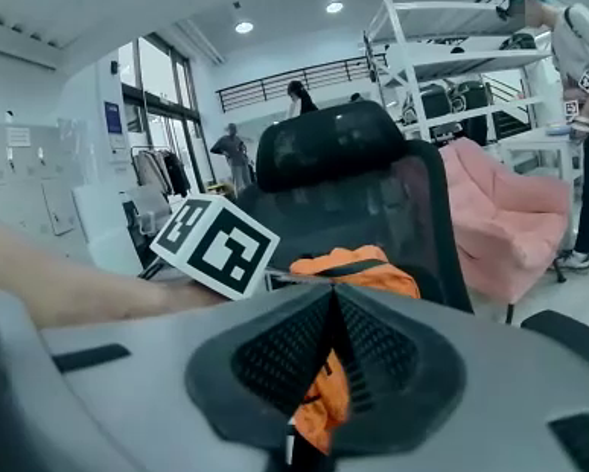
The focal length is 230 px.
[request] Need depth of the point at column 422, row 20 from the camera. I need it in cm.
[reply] Measured from the camera, the point at column 422, row 20 is 104.8 centimeters away.
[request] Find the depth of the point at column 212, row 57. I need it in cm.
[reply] The z-distance from the camera to the point at column 212, row 57 is 516.8 centimeters.
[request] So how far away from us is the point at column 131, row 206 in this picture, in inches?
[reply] Relative to the camera, the point at column 131, row 206 sits at a depth of 96.4 inches.
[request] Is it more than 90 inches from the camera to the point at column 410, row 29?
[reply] no
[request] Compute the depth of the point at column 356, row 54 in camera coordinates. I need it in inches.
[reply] The point at column 356, row 54 is at a depth of 202.2 inches.
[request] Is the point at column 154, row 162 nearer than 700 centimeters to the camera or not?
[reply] yes
